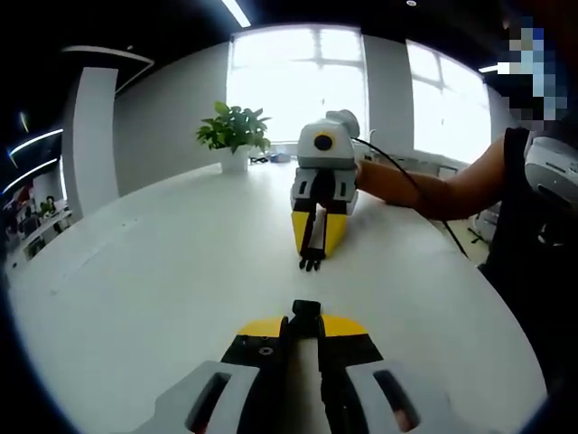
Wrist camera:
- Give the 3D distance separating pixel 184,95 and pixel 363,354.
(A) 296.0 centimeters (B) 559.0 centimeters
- A
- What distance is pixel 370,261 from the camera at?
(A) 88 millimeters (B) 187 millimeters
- B
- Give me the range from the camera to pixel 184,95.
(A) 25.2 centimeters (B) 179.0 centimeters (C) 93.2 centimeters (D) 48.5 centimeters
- B
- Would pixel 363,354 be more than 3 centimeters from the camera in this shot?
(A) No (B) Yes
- B
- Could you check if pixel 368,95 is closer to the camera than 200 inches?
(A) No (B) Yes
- B
